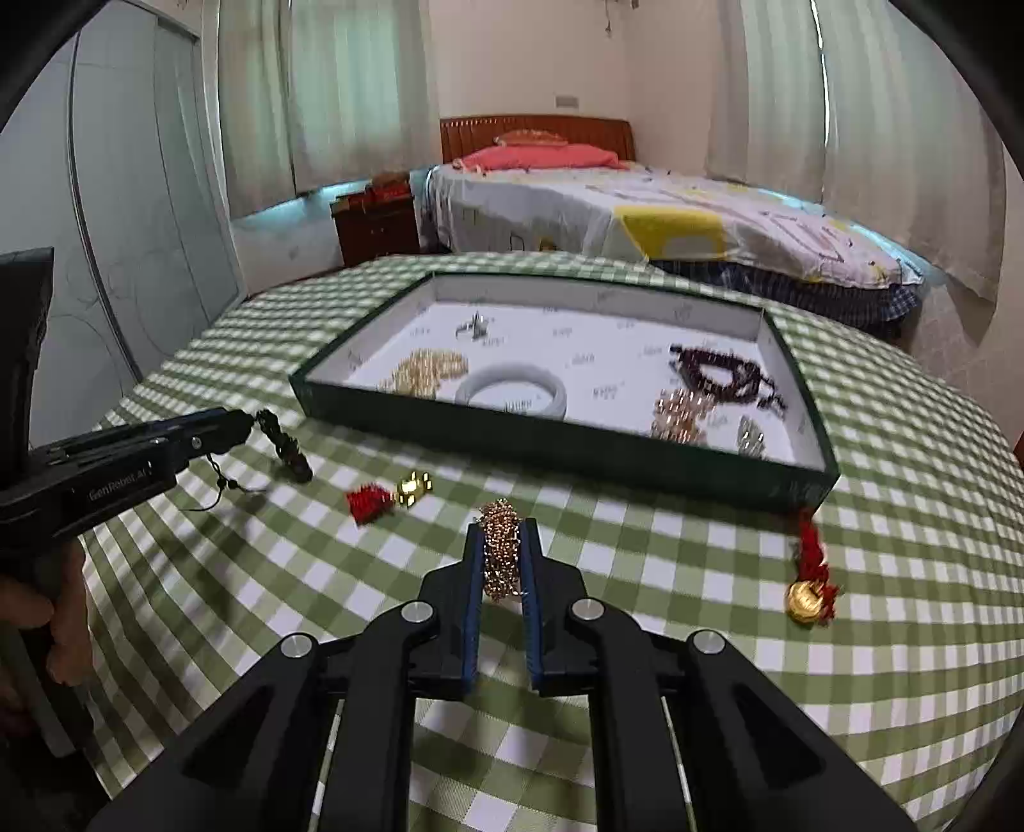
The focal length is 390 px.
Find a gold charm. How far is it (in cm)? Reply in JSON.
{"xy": [417, 484], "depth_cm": 19.8}
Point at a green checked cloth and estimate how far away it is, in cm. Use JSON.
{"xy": [257, 579], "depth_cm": 16.0}
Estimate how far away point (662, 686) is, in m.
0.062
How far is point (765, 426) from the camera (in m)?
0.212
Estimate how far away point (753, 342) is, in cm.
29.3
